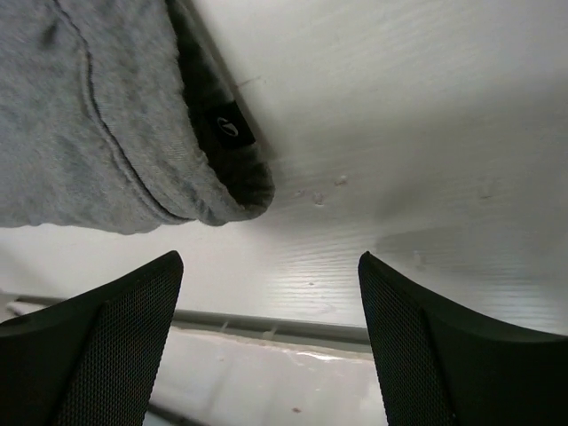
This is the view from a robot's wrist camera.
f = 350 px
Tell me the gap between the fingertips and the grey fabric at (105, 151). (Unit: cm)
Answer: 8.0 centimeters.
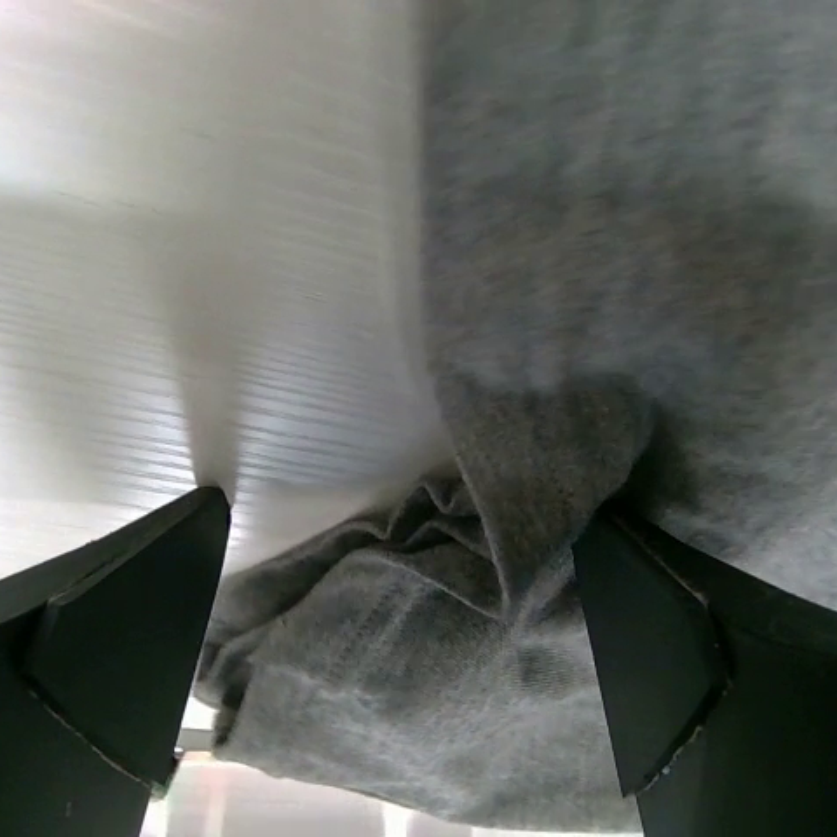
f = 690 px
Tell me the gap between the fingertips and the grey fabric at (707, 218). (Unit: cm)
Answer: 8.4 centimeters.
